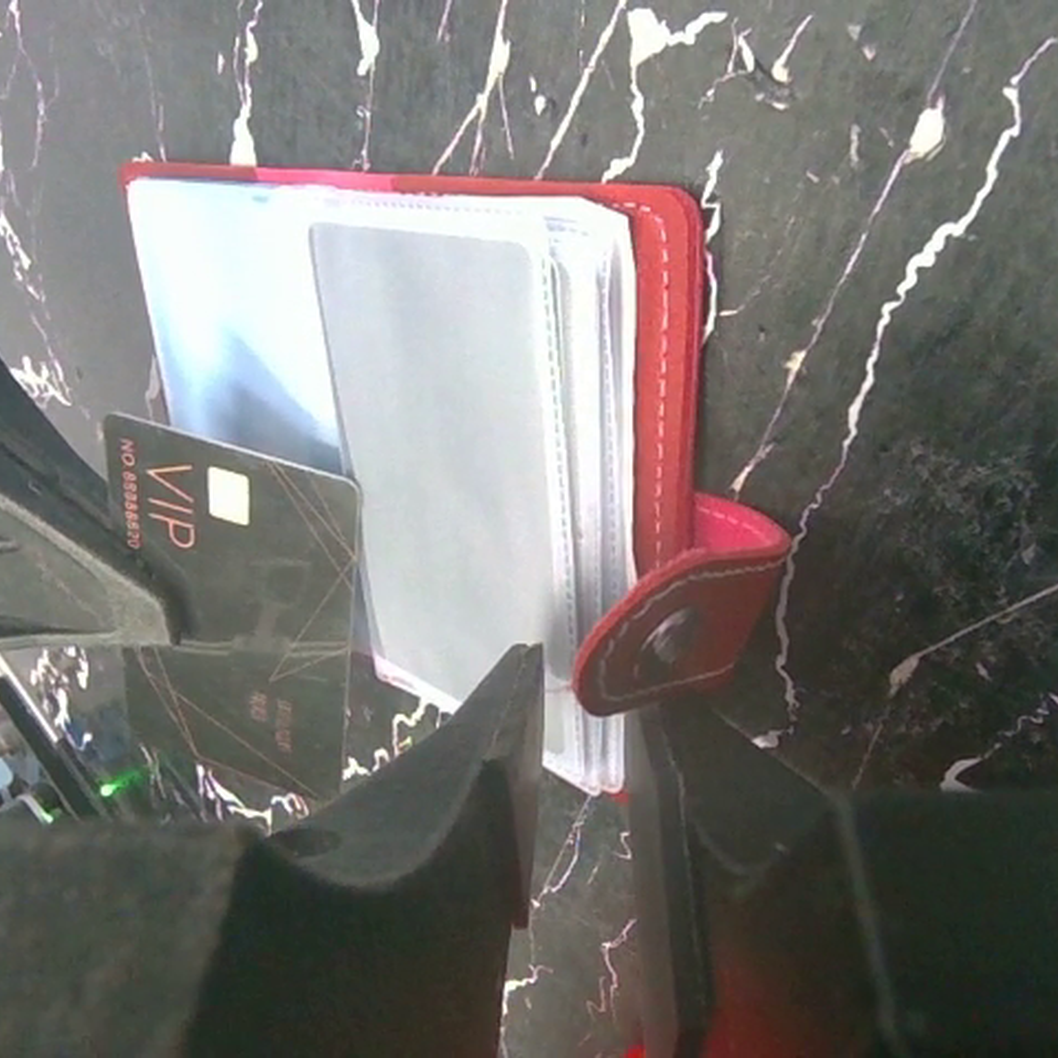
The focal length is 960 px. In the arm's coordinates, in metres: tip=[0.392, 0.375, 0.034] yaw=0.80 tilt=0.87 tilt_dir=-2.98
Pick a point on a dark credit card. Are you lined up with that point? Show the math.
Dark credit card: at (239, 523)
Spot straight below the gripper: (591, 656)
Offset right in the image ≈ -0.078 m
Offset up in the image ≈ 0.006 m
Image right, in the arm's axes = (cos(yaw), sin(yaw)) = (cos(0.80), sin(0.80)) = (0.697, 0.717)
Image up, in the arm's axes = (-sin(yaw), cos(yaw)) = (-0.717, 0.697)
Move = offset right * image right + offset up * image up = -0.078 * (0.697, 0.717) + 0.006 * (-0.717, 0.697) = (-0.059, -0.052) m
Goal = tip + move = (0.392, 0.375) + (-0.059, -0.052) = (0.333, 0.323) m
Distance to move = sqrt((-0.059)^2 + (-0.052)^2) = 0.079 m
Lined up (within 0.02 m)? 0.079 >= 0.02, so no
